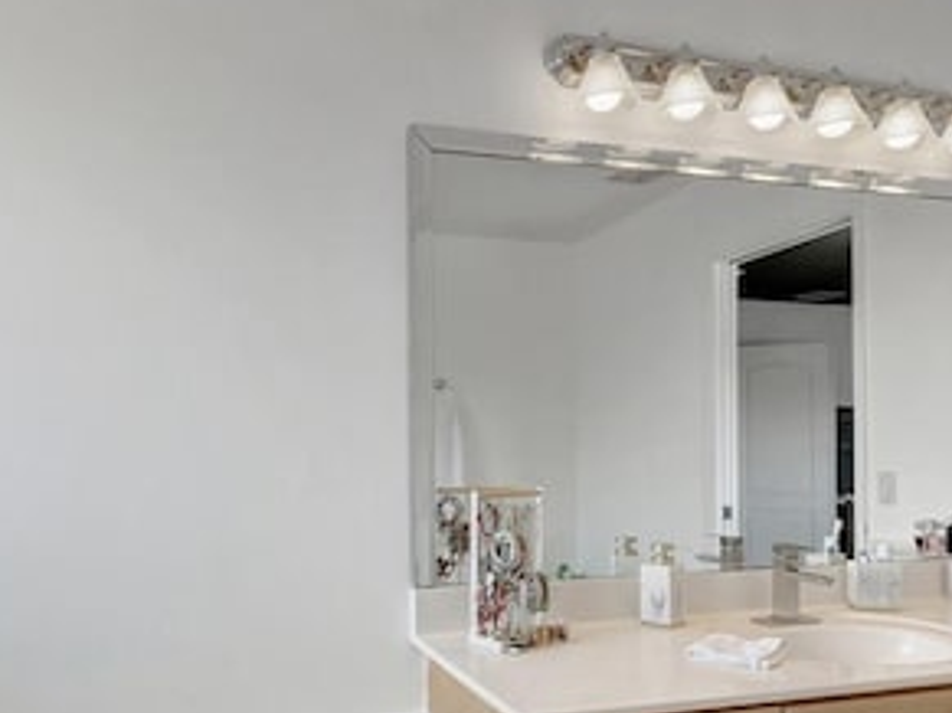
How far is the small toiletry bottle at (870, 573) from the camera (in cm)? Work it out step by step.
Edge pixels: (874, 545), (874, 610)
True size ≈ 16.5 cm
Size in pixels = 610 - 545 = 65 px
Focal length ≈ 820 px
Distance from the camera = focal length * true size / size in pixels = 820 * 16.5 / 65 = 208.2 cm
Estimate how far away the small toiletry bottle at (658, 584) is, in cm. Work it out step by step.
Edge pixels: (659, 541), (659, 627)
True size ≈ 20.1 cm
Size in pixels = 627 - 541 = 86 px
Distance from the camera = focal length * true size / size in pixels = 820 * 20.1 / 86 = 191.7 cm
